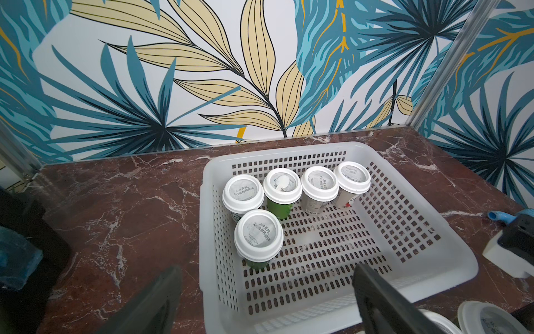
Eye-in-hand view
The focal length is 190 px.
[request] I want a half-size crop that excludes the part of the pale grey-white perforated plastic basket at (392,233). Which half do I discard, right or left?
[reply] Right
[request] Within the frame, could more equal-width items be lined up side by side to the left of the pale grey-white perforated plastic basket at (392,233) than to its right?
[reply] Yes
